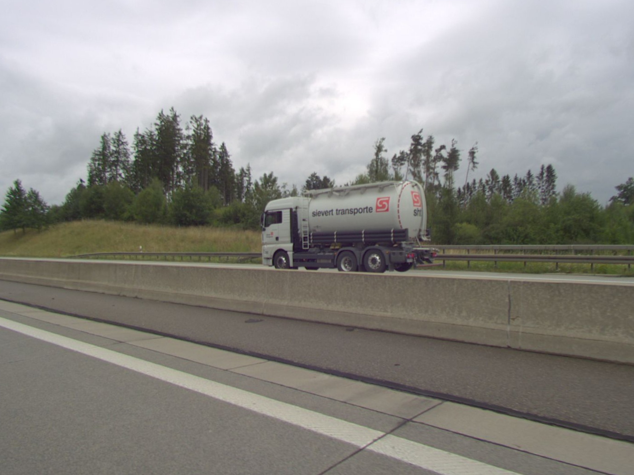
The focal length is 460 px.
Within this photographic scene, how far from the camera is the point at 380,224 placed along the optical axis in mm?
18415

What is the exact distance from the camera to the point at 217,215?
6817 cm

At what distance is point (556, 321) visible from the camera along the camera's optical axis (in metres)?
5.79

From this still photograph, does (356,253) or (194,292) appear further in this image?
(356,253)

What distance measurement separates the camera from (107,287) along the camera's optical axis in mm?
13637

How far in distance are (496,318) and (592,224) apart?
39.7 metres

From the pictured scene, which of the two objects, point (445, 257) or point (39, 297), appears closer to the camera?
point (39, 297)

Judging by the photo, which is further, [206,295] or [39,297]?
[39,297]

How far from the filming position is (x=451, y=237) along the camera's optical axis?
16479 mm

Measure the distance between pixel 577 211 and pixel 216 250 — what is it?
106 feet

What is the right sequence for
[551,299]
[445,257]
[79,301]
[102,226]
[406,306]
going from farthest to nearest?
[102,226] > [445,257] > [79,301] > [406,306] > [551,299]

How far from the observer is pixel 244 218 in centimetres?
6481

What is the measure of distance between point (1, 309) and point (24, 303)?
1.33 m

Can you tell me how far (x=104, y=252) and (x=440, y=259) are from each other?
48.3m

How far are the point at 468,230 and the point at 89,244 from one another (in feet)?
196

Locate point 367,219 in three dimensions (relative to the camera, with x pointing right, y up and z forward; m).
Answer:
(2.06, 0.73, 18.66)

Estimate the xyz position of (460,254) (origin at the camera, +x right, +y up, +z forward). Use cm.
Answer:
(528, -59, 1688)

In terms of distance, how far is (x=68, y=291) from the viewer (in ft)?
48.9

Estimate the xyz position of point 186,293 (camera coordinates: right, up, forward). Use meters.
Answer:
(-3.10, -1.31, 10.96)

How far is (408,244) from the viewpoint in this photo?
59.4 ft

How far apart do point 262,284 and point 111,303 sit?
16.9 feet

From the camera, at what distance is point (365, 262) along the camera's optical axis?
18732 mm

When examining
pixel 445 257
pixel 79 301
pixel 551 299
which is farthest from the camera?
pixel 445 257
